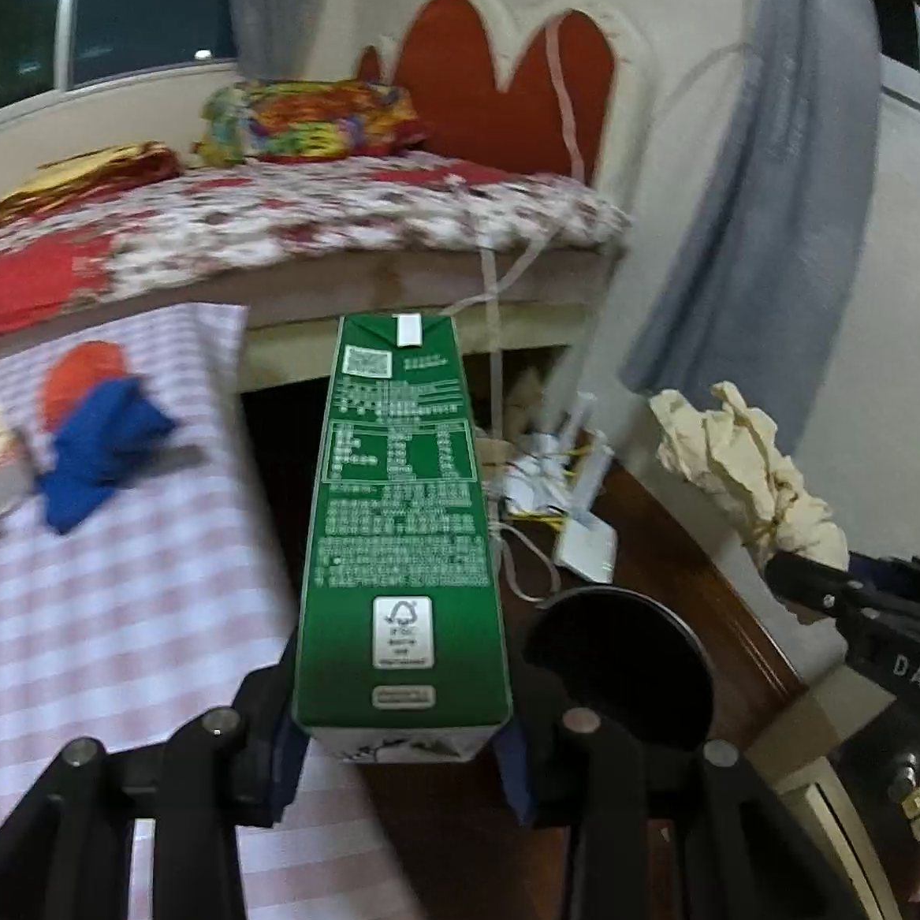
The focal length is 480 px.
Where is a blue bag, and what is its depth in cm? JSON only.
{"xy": [106, 452], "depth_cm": 23.9}
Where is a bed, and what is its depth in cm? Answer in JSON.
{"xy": [255, 223], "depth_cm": 49.3}
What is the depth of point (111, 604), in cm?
21.1
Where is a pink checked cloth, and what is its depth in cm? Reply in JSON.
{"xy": [19, 680], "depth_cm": 17.3}
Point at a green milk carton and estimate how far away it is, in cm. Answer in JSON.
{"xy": [401, 523], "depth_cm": 9.9}
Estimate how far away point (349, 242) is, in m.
0.540
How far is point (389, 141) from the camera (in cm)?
106.0
